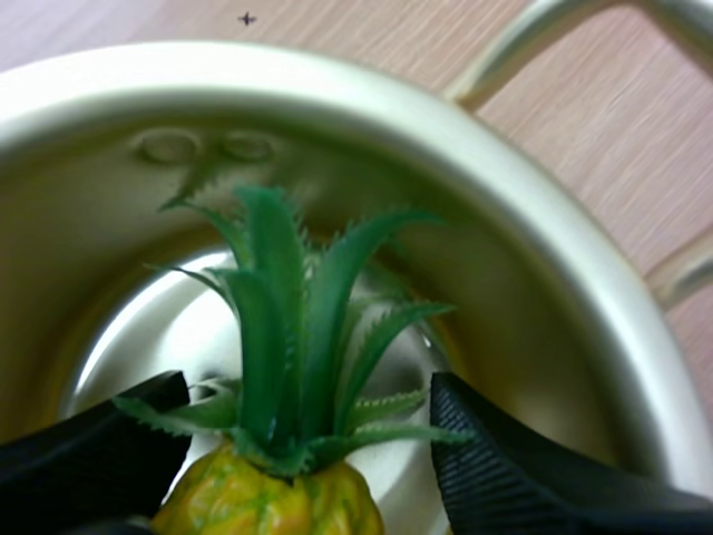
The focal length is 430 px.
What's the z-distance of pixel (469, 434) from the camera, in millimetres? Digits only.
84
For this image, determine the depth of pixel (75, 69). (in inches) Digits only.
2.7
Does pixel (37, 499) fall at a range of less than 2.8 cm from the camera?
no
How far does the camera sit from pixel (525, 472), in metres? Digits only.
0.064
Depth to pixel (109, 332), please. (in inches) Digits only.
5.2
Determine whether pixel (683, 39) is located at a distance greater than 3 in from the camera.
yes
